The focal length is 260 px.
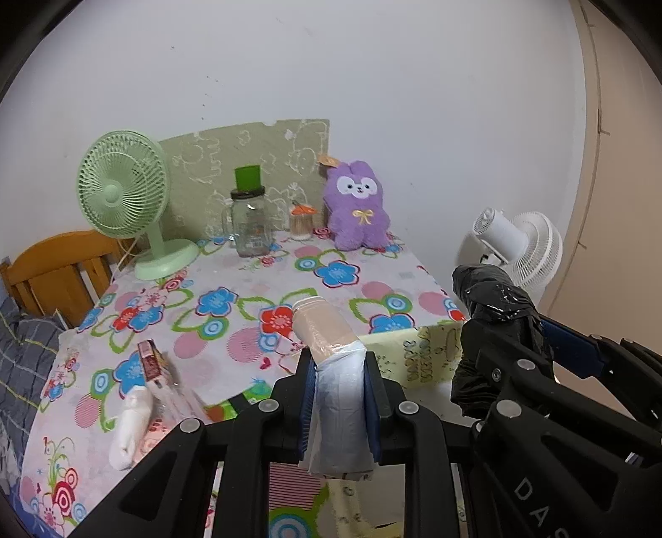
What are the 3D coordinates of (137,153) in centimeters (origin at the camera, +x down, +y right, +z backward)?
(-20.4, -32.7, -31.4)

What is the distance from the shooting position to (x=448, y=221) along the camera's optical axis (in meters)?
0.73

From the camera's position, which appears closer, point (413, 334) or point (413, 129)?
point (413, 334)

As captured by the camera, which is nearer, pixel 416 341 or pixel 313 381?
pixel 313 381

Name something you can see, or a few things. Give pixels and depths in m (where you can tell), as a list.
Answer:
- small bottle (301,220): 0.572 m
- green lid (248,178): 0.463 m
- flowered table (232,308): 0.380 m
- small red packet (149,360): 0.220 m
- green desk fan (123,186)
- wooden chair (60,270)

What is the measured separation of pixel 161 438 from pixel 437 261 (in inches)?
32.63

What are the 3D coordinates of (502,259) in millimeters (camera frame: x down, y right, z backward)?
(-36, 484, -619)

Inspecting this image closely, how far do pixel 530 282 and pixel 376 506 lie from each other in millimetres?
631

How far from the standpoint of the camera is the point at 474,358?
0.322 ft

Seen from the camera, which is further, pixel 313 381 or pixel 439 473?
pixel 313 381

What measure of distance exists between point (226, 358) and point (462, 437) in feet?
0.98

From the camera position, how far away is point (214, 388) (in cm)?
25.3

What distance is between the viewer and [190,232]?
2.016ft

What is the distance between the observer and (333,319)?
118mm

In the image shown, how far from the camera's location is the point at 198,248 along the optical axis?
1.888 ft

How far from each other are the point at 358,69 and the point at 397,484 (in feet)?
2.42

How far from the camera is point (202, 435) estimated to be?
57 millimetres

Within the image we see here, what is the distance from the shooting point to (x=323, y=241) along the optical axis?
0.59 m
